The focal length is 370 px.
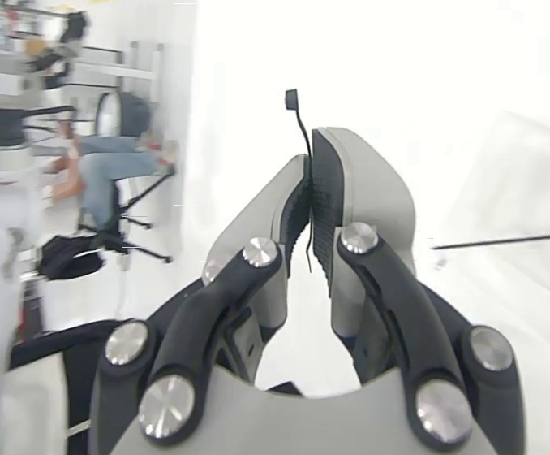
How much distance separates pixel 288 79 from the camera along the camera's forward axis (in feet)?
1.206

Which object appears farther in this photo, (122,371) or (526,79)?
(526,79)

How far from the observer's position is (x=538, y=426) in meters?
0.223

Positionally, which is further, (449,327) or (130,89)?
(130,89)

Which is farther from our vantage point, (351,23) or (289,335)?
(289,335)

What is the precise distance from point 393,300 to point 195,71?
569 mm

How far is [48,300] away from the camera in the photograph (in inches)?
209.00

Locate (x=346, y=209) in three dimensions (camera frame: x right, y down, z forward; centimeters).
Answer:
(2.0, -0.6, 10.1)

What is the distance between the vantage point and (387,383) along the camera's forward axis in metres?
0.068

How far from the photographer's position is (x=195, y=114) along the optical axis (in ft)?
1.894

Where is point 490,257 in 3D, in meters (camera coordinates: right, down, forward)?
(0.137, 0.017, 0.225)

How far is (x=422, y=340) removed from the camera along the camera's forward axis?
0.070 metres

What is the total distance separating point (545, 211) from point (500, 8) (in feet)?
0.410

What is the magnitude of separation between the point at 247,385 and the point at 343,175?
5.8 centimetres

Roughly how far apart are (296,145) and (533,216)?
0.756 feet

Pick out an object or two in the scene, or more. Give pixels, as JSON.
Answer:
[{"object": "zip tie", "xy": [300, 124]}]

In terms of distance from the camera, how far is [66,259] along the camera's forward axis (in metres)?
2.388

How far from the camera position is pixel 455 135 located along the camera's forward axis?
0.227 m
